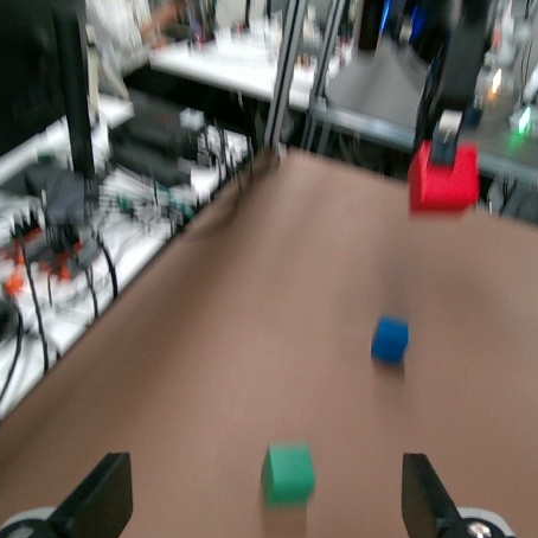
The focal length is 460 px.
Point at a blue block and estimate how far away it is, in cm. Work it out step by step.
Pixel: (390, 339)
Endpoints: (383, 361), (398, 319)
Apparent size = sqrt((398 - 383)^2 + (361 - 319)^2) = 45 px
Actual size: about 7.6 cm
Depth = focal length * actual size / apparent size = 460 * 7.6 / 45 = 77.7 cm
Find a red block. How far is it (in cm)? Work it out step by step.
Pixel: (443, 178)
Endpoints: (408, 178), (478, 176)
Apparent size = sqrt((478 - 408)^2 + (178 - 176)^2) = 70 px
Actual size: about 5.3 cm
Depth = focal length * actual size / apparent size = 460 * 5.3 / 70 = 34.8 cm
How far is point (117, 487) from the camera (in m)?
0.14
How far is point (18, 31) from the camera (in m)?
0.78
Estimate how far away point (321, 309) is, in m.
0.84
